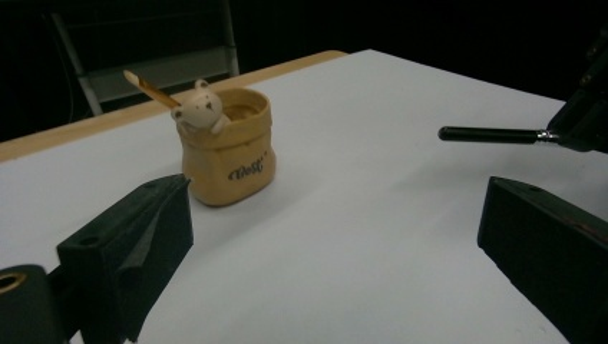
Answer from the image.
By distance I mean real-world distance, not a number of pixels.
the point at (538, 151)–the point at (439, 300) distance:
249 millimetres
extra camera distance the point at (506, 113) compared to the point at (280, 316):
222 millimetres
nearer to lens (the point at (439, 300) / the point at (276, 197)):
the point at (439, 300)
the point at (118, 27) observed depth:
1430 millimetres
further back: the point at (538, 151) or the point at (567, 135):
the point at (538, 151)
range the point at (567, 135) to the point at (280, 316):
253 millimetres
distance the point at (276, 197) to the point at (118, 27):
1582 millimetres
